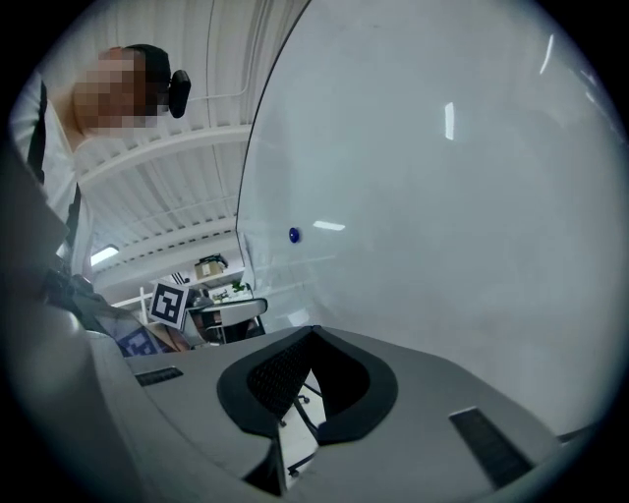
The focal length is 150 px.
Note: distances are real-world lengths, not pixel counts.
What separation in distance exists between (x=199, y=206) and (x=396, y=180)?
2.887 meters

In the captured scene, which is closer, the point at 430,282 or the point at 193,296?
the point at 430,282

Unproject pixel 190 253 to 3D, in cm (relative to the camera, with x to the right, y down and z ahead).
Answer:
(-258.7, 7.7, 263.5)

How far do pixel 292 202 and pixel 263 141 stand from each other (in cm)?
28.1

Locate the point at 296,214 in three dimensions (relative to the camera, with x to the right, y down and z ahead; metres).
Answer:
(-0.034, -0.077, 0.313)

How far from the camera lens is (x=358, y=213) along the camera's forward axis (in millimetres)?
189

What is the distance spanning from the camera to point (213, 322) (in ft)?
0.630

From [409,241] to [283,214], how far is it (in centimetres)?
29.3

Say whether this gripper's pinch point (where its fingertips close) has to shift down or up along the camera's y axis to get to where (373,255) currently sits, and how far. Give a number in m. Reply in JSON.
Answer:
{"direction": "up", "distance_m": 0.046}

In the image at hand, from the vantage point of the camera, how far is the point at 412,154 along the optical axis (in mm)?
118

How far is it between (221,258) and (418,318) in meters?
2.981

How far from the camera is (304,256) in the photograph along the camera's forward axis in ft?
1.027

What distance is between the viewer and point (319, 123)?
20.8 cm

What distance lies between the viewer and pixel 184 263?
2.573 meters

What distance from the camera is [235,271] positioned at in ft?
7.671

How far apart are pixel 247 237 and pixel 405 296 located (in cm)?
75.6

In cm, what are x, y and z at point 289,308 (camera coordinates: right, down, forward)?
(-6.8, 17.5, 42.4)

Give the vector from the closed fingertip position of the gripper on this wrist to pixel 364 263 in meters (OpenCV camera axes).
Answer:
(0.077, -0.035, 0.087)

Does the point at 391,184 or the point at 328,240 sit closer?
the point at 391,184

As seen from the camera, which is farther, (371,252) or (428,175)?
(371,252)

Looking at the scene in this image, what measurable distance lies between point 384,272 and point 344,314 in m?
0.112

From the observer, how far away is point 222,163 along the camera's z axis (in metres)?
1.681

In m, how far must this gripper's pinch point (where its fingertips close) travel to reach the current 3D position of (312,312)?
0.234

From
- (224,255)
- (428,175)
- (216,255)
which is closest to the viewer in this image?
(428,175)

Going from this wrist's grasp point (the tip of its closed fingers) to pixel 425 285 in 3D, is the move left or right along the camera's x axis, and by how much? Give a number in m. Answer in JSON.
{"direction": "right", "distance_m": 0.125}

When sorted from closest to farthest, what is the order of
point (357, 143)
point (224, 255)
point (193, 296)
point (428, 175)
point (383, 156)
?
point (428, 175) → point (383, 156) → point (357, 143) → point (193, 296) → point (224, 255)

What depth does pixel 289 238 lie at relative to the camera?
0.355 metres
